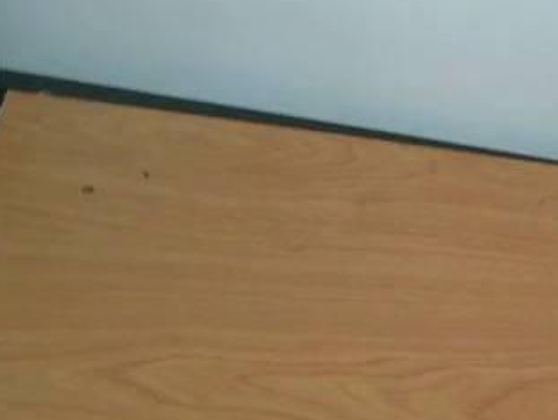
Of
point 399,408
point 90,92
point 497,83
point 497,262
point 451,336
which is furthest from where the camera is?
point 90,92

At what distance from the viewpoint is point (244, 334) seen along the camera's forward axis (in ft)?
1.348

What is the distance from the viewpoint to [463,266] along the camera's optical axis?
1.488 feet

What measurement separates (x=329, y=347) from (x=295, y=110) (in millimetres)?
206

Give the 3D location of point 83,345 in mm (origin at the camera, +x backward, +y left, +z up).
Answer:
(-399, 106, -75)

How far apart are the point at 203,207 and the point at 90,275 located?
8.2cm

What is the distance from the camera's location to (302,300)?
42.8 cm

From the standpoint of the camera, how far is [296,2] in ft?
1.559

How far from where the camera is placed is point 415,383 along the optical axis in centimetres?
39.9

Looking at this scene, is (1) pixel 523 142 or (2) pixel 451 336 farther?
(1) pixel 523 142

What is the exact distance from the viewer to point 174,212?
46.1cm

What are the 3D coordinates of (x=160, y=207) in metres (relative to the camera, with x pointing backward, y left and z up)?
(-0.463, 0.073, 0.001)

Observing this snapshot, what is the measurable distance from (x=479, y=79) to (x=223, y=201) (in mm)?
202

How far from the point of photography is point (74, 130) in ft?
1.630

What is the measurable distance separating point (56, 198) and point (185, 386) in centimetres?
15.1

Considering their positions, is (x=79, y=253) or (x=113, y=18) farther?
(x=113, y=18)

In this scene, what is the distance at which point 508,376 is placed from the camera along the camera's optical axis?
40.6 cm

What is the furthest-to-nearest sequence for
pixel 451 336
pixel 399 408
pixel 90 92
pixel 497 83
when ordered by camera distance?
pixel 90 92
pixel 497 83
pixel 451 336
pixel 399 408

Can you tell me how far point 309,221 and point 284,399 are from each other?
4.99 inches

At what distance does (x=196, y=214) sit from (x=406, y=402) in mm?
178

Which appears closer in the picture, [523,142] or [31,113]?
[31,113]

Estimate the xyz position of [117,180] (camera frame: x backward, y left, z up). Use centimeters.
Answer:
(-47.3, 10.1, 1.7)

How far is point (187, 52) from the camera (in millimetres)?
518
